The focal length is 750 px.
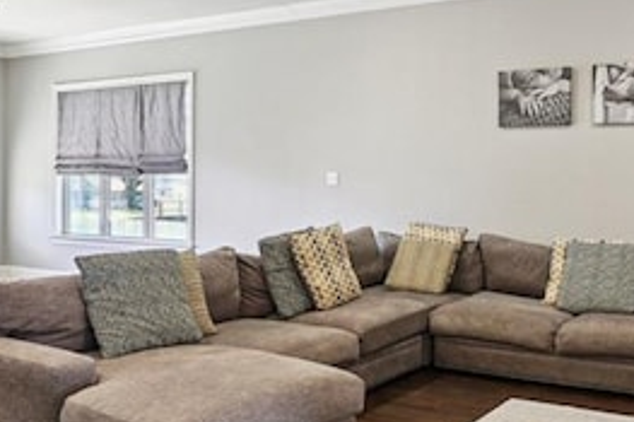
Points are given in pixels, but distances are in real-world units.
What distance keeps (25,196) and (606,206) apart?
6.85 metres

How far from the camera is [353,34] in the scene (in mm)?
6479

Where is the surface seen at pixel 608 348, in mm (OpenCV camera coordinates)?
(1693, 795, 4155)

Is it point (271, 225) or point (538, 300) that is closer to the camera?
point (538, 300)

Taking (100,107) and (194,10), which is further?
(100,107)

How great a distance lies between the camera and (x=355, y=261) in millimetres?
5478

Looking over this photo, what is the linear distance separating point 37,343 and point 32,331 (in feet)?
0.20

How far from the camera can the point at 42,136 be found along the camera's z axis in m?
9.06

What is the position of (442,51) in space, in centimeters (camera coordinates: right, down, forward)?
(103, -130, 594)

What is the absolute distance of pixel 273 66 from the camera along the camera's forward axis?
7.03 m

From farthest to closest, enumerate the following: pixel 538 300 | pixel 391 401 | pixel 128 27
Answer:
pixel 128 27 → pixel 538 300 → pixel 391 401

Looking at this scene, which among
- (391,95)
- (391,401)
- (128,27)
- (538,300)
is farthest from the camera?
(128,27)

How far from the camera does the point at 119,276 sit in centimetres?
382

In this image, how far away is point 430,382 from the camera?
15.4 ft

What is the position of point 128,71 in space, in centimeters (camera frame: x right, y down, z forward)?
(-195, -150, 820)

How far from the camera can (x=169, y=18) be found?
7.48m

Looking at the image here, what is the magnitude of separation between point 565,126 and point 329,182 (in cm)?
223

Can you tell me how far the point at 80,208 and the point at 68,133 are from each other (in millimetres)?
848

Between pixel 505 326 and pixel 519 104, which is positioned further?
pixel 519 104

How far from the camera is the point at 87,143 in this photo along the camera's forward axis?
8563 millimetres

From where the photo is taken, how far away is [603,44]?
514 centimetres

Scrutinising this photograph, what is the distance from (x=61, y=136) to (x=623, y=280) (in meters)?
6.54

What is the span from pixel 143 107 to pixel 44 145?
1.64 m
